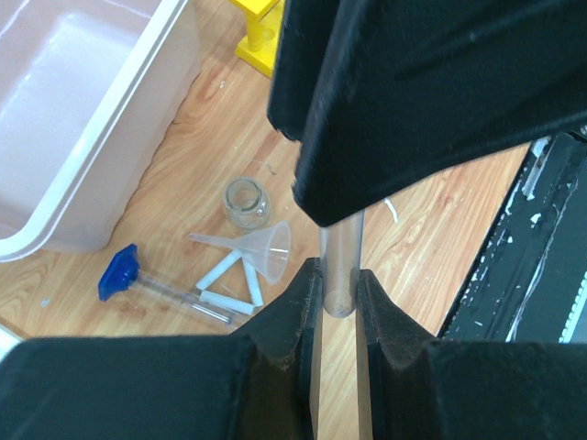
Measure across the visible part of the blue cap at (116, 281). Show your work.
Physical span ≈ 5.7 cm
Endpoints: (105, 301), (137, 246)
Span in pixels = √((137 - 105)² + (301 - 246)²) = 64 px
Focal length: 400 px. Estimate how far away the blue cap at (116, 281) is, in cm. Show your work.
Depth = focal length · physical span / span in pixels = 400 · 5.7 / 64 = 35.6 cm
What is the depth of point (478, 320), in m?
0.43
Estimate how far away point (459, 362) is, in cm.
3.2
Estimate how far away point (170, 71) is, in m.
0.36
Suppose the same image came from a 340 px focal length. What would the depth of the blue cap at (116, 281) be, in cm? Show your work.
Depth = focal length · physical span / span in pixels = 340 · 5.7 / 64 = 30.3 cm
